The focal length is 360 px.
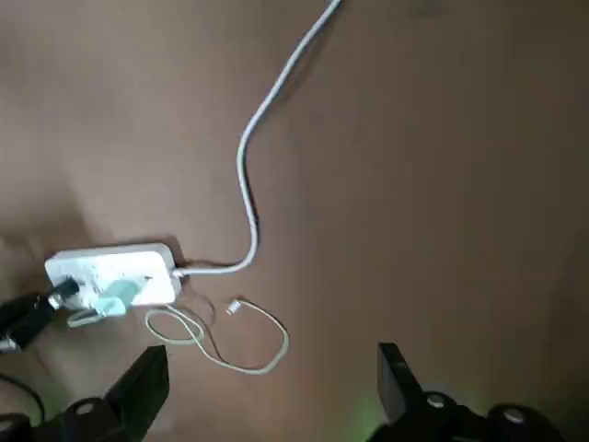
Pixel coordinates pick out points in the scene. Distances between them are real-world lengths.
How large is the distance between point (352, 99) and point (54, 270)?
480 millimetres

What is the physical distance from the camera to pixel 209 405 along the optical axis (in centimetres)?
65.3

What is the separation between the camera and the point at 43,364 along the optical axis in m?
0.63

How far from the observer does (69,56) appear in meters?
0.42

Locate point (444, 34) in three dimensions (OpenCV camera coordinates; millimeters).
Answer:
(165, -208, 391)

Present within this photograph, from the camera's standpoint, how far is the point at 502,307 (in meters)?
0.53

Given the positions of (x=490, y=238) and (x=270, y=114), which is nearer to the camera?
(x=270, y=114)

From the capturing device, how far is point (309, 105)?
16.92 inches

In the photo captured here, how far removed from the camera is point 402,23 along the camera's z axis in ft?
1.27

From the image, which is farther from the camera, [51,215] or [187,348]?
[187,348]

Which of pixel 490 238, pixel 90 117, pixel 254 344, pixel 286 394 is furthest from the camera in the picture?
pixel 286 394

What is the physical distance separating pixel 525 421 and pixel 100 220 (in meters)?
0.54

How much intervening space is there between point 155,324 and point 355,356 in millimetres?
333

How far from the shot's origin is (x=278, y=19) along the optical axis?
39.3 centimetres

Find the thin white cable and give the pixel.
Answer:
[261,370]

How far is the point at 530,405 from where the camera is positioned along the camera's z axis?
613 mm

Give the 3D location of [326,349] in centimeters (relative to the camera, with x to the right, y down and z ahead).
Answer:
(5.0, 20.9, 58.5)

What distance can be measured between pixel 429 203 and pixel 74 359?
647mm
